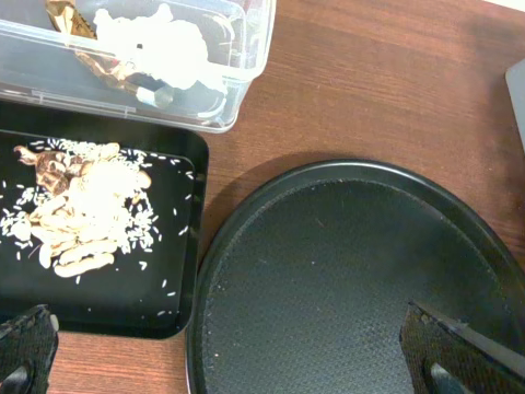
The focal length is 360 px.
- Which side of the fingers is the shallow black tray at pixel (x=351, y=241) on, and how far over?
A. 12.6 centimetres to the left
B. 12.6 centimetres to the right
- B. 12.6 centimetres to the right
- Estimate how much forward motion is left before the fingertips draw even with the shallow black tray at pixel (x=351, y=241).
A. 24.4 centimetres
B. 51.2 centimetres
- A. 24.4 centimetres
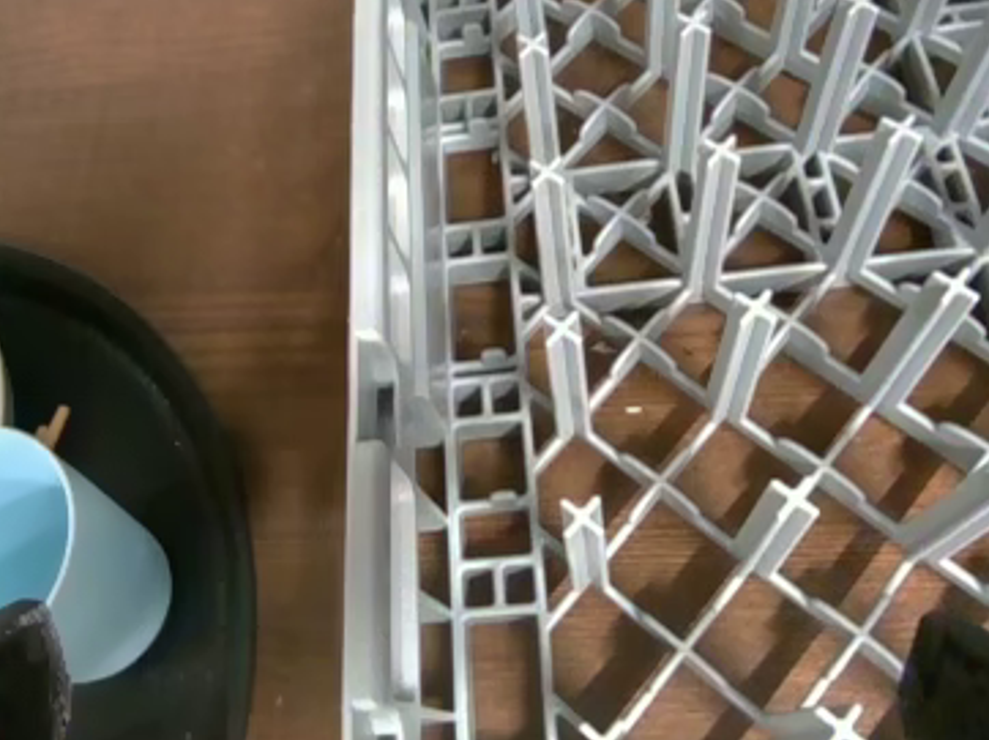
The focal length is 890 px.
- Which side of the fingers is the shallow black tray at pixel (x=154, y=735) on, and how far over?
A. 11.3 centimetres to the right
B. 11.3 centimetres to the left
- B. 11.3 centimetres to the left
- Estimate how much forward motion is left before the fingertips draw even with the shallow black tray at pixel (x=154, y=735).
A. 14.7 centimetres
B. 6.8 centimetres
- A. 14.7 centimetres
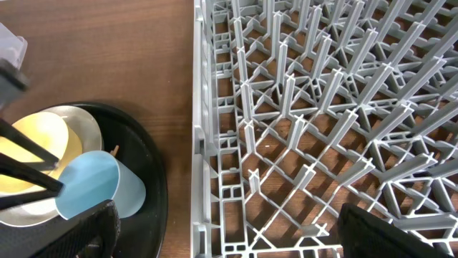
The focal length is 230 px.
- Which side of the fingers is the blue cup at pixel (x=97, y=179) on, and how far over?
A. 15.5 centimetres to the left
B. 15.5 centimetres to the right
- A. 15.5 centimetres to the left
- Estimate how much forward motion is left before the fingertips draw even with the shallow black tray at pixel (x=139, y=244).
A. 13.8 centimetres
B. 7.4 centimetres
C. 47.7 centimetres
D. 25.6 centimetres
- A. 13.8 centimetres
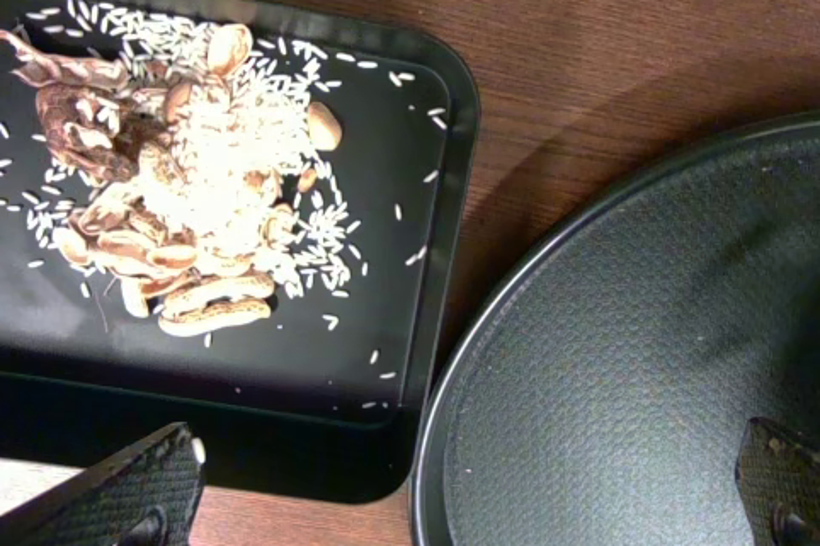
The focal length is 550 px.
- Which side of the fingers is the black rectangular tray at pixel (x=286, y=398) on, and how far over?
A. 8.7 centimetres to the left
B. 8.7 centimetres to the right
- A. 8.7 centimetres to the left
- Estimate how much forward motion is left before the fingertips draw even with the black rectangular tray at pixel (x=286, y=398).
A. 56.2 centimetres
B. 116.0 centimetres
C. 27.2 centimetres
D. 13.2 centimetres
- D. 13.2 centimetres
